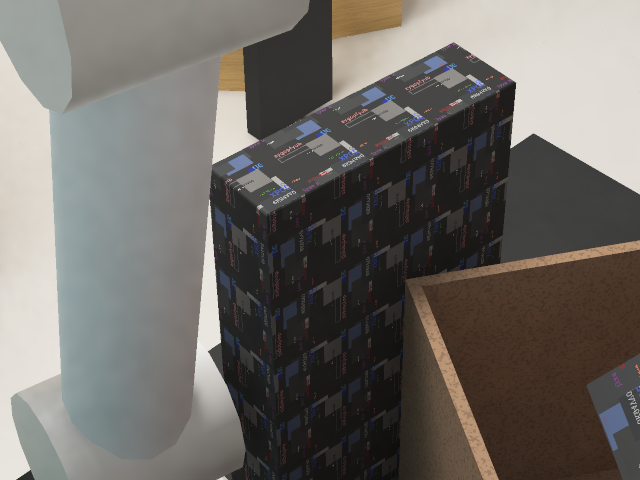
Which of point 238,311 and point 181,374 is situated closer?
point 181,374

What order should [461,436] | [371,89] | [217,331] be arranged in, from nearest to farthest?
[461,436] < [371,89] < [217,331]

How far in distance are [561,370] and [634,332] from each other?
54 millimetres

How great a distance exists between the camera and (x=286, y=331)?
0.949 meters

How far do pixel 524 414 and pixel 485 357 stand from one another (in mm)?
71

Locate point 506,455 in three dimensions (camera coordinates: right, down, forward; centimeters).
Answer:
(13.0, 15.0, 109.4)

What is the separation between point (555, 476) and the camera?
1.123m

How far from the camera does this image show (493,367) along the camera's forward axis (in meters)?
1.029

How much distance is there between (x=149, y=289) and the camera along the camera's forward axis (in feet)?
2.658

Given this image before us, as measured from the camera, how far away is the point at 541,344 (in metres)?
1.025

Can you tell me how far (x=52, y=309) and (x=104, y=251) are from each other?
141.4 centimetres

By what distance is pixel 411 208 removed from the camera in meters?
0.967

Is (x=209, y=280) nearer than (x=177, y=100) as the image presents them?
No

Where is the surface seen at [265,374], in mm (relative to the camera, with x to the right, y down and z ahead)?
(-34, 84, 975)

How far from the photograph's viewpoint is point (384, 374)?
1.049 meters

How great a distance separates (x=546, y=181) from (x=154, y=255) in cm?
65.7

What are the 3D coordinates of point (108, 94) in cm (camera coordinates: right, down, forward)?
(-9.0, -6.2, 66.4)

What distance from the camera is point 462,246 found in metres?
1.028

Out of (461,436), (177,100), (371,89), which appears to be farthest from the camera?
(371,89)

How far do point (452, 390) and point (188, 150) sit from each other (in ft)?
0.821

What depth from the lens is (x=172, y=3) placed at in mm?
635

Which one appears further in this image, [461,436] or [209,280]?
[209,280]

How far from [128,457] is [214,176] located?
0.182 metres
